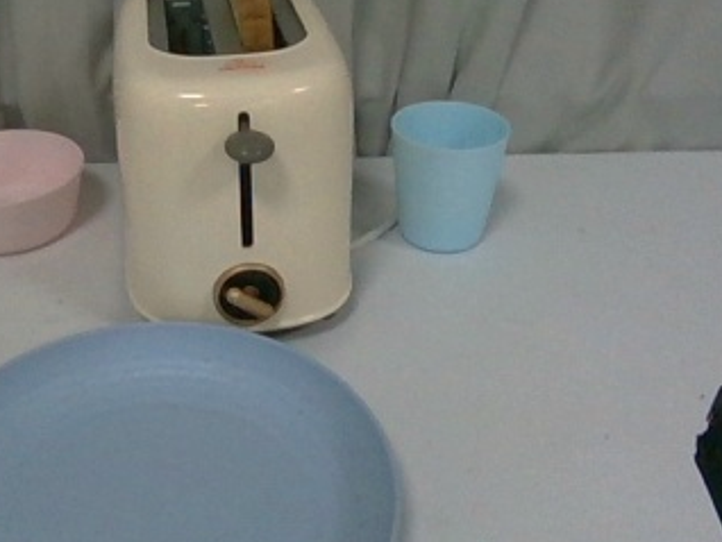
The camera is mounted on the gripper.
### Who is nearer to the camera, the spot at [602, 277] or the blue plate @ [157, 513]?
the blue plate @ [157, 513]

